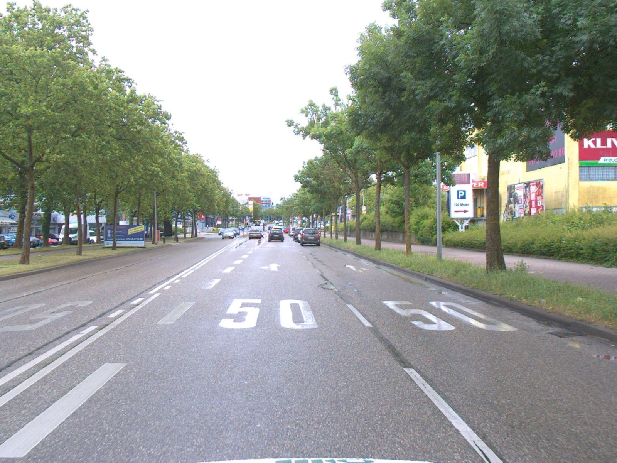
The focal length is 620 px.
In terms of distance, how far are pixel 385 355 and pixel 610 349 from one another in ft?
10.1

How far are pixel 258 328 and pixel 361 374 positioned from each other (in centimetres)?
332

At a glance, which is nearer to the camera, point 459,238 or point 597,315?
point 597,315

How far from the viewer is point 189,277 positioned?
19.7 meters

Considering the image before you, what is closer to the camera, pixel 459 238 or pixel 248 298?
pixel 248 298

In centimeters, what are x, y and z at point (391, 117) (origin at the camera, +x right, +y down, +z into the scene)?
(247, -324, 1864)

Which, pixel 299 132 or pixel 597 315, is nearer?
pixel 597 315

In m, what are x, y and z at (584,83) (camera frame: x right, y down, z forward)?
(6.99, -3.57, 15.93)

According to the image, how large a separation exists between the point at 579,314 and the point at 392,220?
49884 millimetres

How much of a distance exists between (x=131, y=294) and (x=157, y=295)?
2.66 feet

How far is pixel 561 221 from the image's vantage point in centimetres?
2960

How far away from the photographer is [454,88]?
50.1 feet

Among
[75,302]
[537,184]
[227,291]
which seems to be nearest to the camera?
[75,302]

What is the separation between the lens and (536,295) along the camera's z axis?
41.2 feet

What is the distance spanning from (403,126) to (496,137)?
4.48 m

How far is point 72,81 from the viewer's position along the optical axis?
94.4 ft

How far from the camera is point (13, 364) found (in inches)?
269

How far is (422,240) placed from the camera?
4967cm

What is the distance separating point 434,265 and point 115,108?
16.3 metres

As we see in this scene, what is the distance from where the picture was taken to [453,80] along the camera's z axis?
15497 millimetres

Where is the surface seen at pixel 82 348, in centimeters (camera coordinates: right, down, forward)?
(-285, 140, 781)

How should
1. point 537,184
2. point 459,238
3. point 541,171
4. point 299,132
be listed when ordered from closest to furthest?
1. point 459,238
2. point 299,132
3. point 537,184
4. point 541,171

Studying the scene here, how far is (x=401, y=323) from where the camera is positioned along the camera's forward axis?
10368mm
